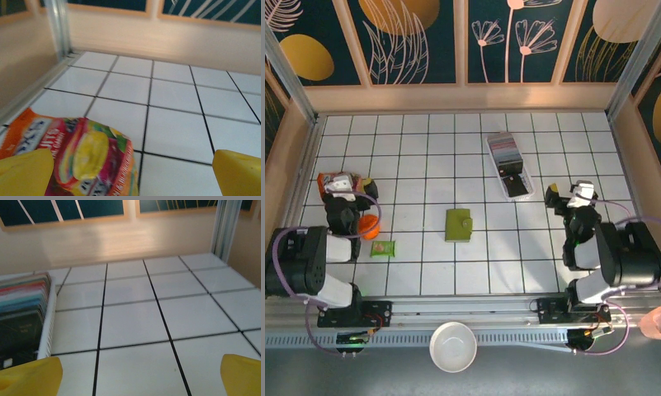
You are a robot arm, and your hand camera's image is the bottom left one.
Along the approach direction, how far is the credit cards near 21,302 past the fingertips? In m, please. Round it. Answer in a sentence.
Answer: Only counting the approach direction, the credit cards near 21,302 is forward of the fingertip plane by 0.14 m.
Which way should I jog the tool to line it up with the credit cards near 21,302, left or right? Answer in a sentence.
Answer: To reach the credit cards near 21,302, the hand has to go left.
